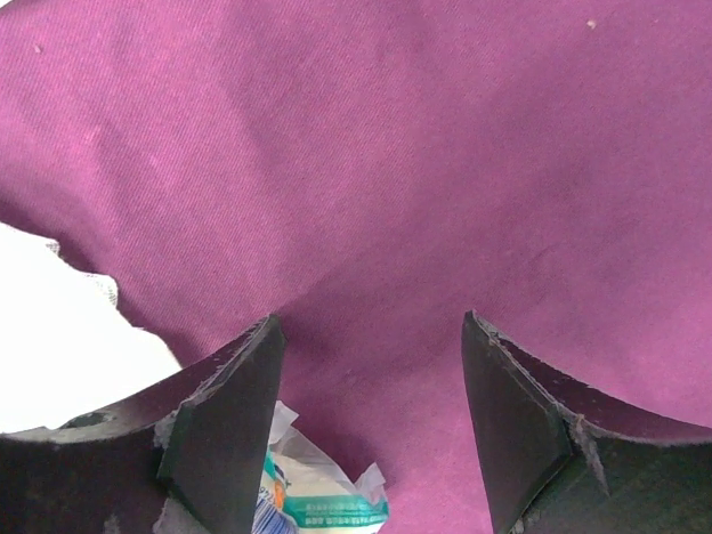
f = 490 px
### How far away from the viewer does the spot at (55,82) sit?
11.9 cm.

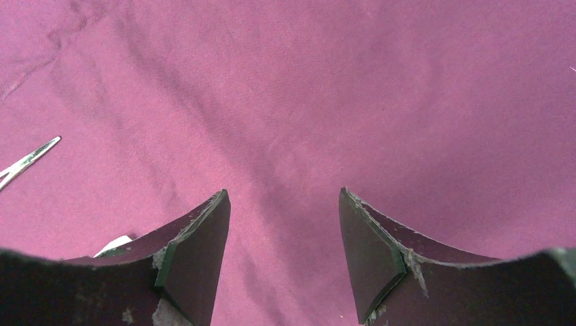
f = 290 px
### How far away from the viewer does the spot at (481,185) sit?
19.0 cm.

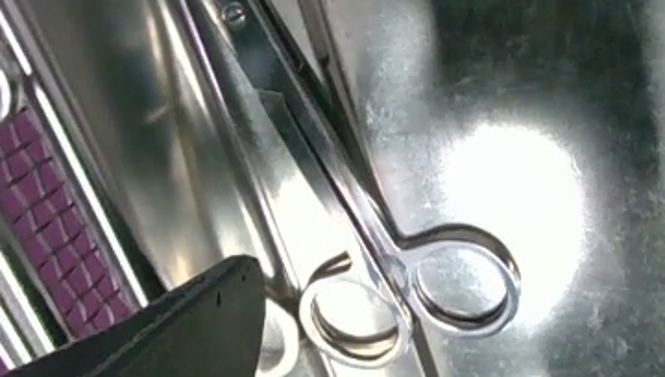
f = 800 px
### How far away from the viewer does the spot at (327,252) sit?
19.3 cm.

